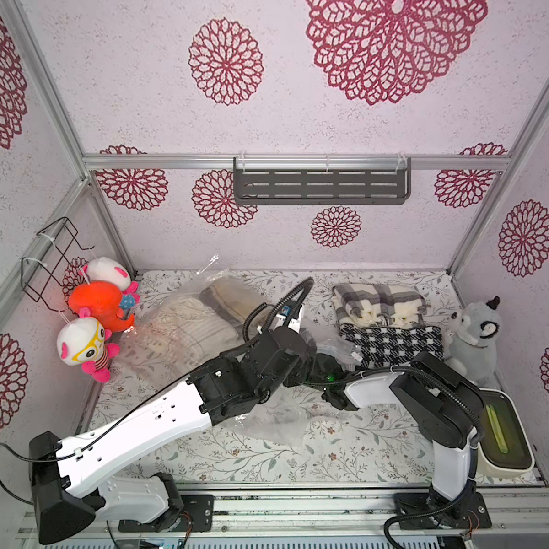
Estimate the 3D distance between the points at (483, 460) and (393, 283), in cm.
61.6
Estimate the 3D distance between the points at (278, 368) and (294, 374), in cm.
12.2
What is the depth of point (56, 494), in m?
0.377
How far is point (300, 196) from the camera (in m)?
0.951
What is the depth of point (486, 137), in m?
0.914
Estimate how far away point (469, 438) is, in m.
0.544
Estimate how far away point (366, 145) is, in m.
0.931
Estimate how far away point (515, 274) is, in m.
0.974
